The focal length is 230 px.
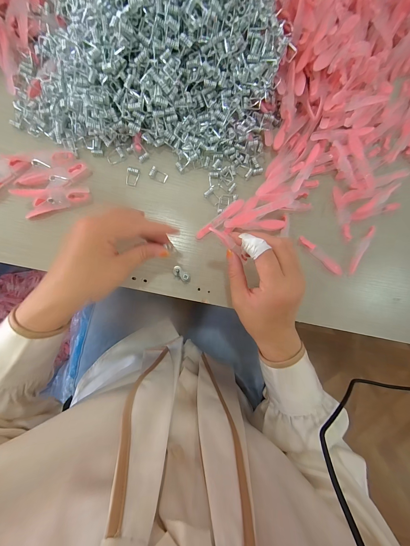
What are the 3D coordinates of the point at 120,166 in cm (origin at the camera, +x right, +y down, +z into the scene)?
(-11.0, -13.8, 30.4)

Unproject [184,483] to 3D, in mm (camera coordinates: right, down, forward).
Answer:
(-17, 173, 192)

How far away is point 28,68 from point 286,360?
0.478 metres

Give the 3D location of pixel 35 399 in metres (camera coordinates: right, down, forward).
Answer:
(-0.207, 0.154, 0.284)

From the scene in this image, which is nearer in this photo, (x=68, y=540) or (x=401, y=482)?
(x=68, y=540)

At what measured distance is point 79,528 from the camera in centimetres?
14.7

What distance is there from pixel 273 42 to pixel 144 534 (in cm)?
46.3

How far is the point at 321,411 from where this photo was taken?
0.930 ft

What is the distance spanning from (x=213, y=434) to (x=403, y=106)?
1.723ft

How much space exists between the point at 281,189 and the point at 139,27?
0.783ft

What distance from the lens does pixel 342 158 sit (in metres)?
0.316

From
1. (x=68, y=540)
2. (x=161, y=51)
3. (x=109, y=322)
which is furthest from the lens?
(x=109, y=322)

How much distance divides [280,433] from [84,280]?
0.290 meters

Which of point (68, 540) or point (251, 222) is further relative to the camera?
point (251, 222)

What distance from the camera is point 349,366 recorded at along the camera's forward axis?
3.583 ft

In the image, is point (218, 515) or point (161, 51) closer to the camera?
point (218, 515)

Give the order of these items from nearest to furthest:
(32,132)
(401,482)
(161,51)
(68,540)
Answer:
1. (68,540)
2. (161,51)
3. (32,132)
4. (401,482)

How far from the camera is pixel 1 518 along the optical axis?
5.86 inches

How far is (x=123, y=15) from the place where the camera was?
0.243 metres

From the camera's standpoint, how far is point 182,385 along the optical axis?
0.292m

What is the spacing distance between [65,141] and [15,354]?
25.4 centimetres

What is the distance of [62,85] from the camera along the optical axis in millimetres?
280

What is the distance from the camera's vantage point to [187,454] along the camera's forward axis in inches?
8.58
